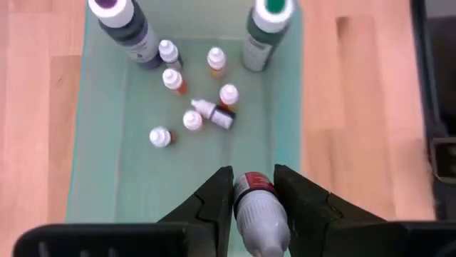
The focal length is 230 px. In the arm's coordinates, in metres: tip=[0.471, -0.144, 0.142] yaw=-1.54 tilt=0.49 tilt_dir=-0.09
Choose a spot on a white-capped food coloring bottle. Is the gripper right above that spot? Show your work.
White-capped food coloring bottle: at (258, 210)
Spot straight below the gripper: (251, 171)
Error right in the picture ≈ -0.002 m
Error up in the picture ≈ -0.012 m
Picture right, in the arm's axes = (cos(yaw), sin(yaw)) = (cos(-1.54), sin(-1.54)) = (0.031, -1.000)
Picture up, in the arm's axes = (-sin(yaw), cos(yaw)) = (1.000, 0.031)
Move = error right * picture right + error up * picture up = -0.002 * (0.031, -1.000) + (-0.012) * (1.000, 0.031) = (-0.012, 0.002) m
Target = tip + move = (0.471, -0.144) + (-0.012, 0.002) = (0.459, -0.142) m
Length of the move = sqrt((-0.012)^2 + 0.002^2) = 0.012 m
Lined up (within 0.02 m)? 0.012 < 0.02, so yes
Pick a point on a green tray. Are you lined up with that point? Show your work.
Green tray: at (96, 178)
Spot straight below the gripper: (251, 171)
Error right in the picture ≈ -0.146 m
Error up in the picture ≈ -0.011 m
Picture right, in the arm's axes = (cos(yaw), sin(yaw)) = (cos(-1.54), sin(-1.54)) = (0.031, -1.000)
Picture up, in the arm's axes = (-sin(yaw), cos(yaw)) = (1.000, 0.031)
Move = error right * picture right + error up * picture up = -0.146 * (0.031, -1.000) + (-0.011) * (1.000, 0.031) = (-0.016, 0.146) m
Target = tip + move = (0.471, -0.144) + (-0.016, 0.146) = (0.455, 0.002) m
Length of the move = sqrt((-0.016)^2 + 0.146^2) = 0.147 m
Lined up (within 0.02 m)? 0.147 >= 0.02, so no
